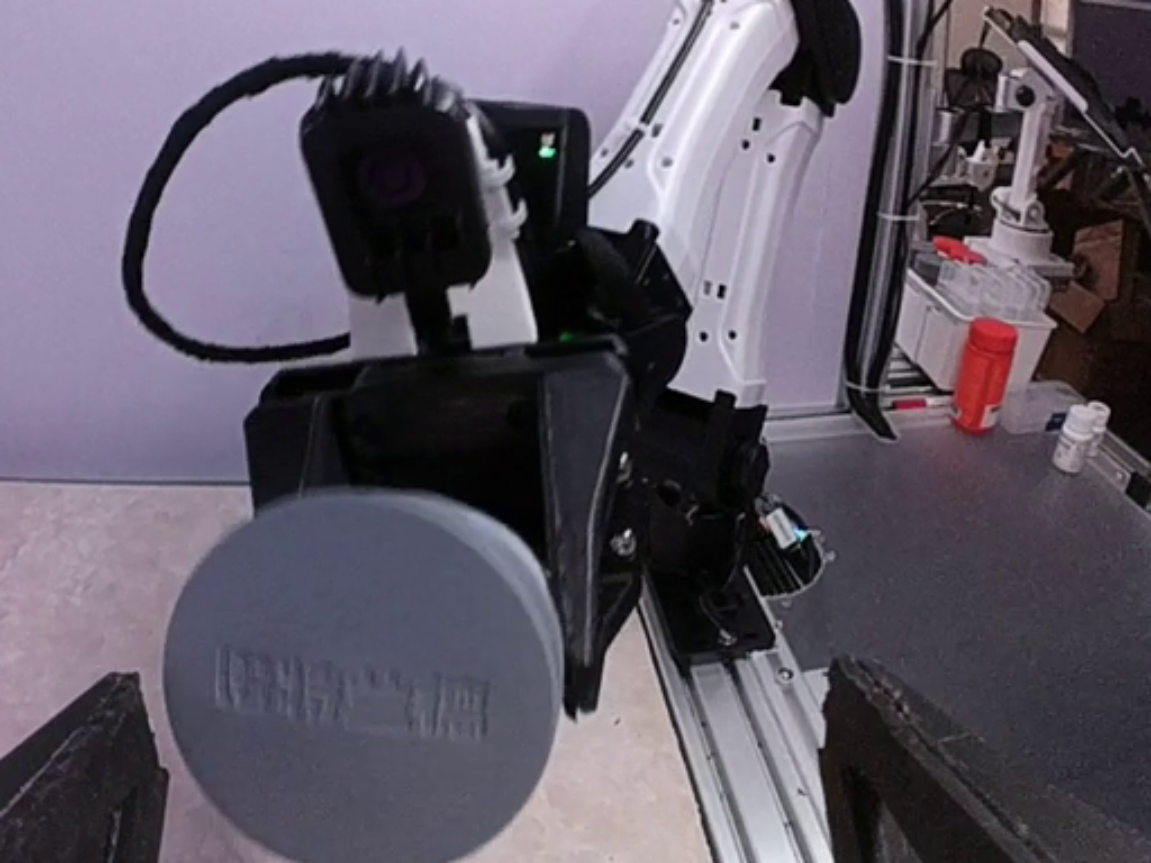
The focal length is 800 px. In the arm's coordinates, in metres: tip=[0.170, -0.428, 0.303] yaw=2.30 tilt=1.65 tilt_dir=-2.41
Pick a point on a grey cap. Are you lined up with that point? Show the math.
Grey cap: at (365, 668)
Spot straight below the gripper: (489, 720)
Offset right in the picture ~ -0.014 m
Offset up in the picture ~ -0.002 m
Picture right, in the arm's axes = (cos(yaw), sin(yaw)) = (cos(2.30), sin(2.30)) = (-0.666, 0.746)
Picture up, in the arm's axes = (-sin(yaw), cos(yaw)) = (-0.746, -0.666)
Move = offset right * picture right + offset up * picture up = -0.014 * (-0.666, 0.746) + (-0.002) * (-0.746, -0.666) = (0.011, -0.009) m
Target = tip + move = (0.170, -0.428) + (0.011, -0.009) = (0.181, -0.437) m
Distance to move = sqrt(0.011**2 + (-0.009)**2) = 0.014 m
Lined up (within 0.02 m)? 0.014 < 0.02, so yes
